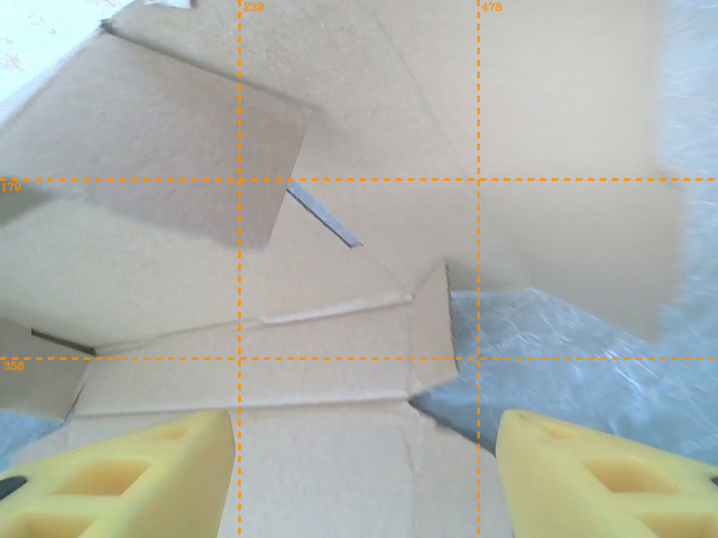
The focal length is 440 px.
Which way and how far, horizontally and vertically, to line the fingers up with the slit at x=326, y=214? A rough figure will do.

Left: 1 cm / up: 2 cm.

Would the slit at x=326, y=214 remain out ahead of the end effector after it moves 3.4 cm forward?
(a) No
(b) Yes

(b) Yes

